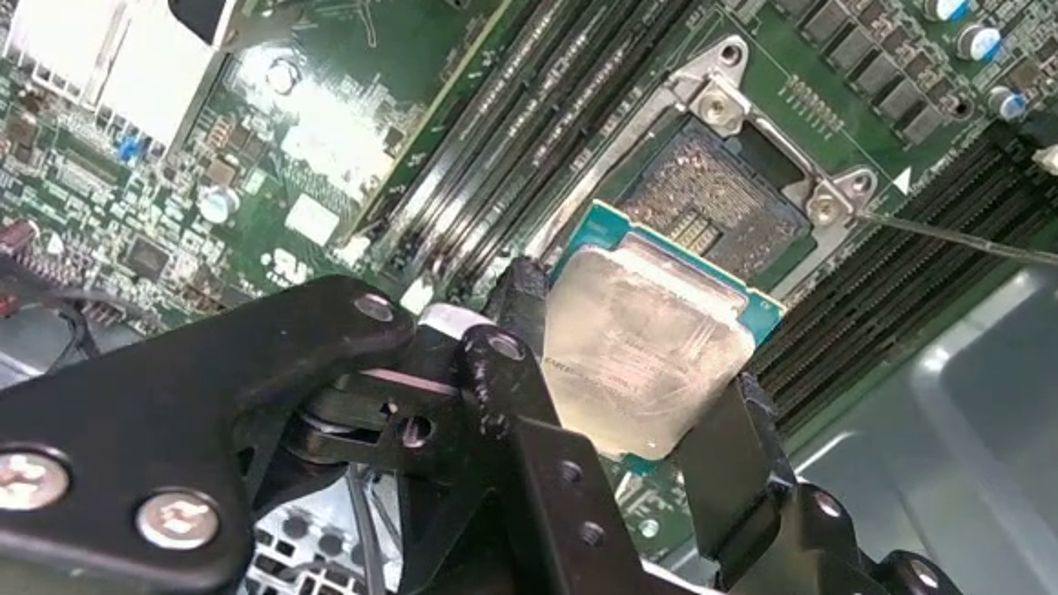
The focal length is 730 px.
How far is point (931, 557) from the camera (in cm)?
20.5
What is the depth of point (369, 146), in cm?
21.1
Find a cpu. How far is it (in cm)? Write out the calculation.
Pixel: (644, 353)
Edge pixels: (547, 293), (717, 393)
Size in the image = √((717 - 547)² + (393 - 293)²) = 197 px
True size ≈ 4.1 cm
Depth = focal length × true size / size in the image = 730 × 4.1 / 197 = 15.2 cm
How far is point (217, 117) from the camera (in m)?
0.21
